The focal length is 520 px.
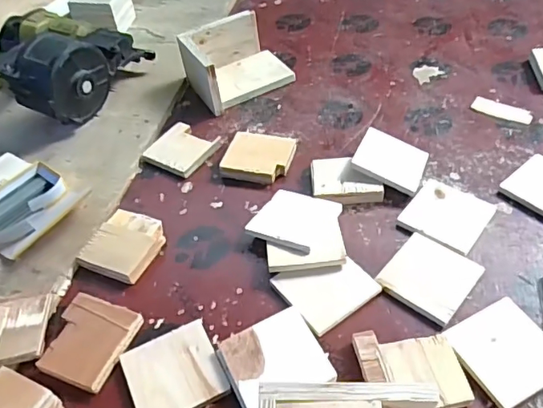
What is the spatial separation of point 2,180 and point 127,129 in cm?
19.4

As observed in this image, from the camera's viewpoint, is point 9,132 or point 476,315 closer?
point 476,315

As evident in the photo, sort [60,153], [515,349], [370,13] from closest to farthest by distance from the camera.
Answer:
[515,349] < [60,153] < [370,13]

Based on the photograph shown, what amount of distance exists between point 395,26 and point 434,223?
1.564ft

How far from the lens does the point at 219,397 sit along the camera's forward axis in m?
0.507

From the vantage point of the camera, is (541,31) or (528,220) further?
(541,31)

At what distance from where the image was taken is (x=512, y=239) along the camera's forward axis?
2.020ft

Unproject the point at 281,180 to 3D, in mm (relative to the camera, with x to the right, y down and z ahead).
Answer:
(14, -32, 712)

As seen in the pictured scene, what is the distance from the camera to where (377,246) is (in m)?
0.618

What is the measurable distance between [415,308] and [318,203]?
0.582 ft

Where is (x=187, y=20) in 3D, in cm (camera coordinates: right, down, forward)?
(-17.0, -37.1, 104.7)

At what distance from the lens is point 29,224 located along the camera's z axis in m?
0.662

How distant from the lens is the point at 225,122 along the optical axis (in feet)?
2.649

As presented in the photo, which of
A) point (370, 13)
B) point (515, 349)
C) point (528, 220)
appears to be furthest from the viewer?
point (370, 13)

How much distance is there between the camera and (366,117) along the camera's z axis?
31.01 inches

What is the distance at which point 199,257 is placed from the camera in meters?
0.635

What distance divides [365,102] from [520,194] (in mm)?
276

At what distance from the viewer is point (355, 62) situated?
887 mm

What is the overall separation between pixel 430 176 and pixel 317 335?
27.8cm

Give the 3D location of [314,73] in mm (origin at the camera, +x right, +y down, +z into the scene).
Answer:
(72, -221, 876)

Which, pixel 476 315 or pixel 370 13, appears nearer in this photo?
pixel 476 315

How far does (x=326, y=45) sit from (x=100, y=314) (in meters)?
0.615

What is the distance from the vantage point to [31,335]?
1.833 ft
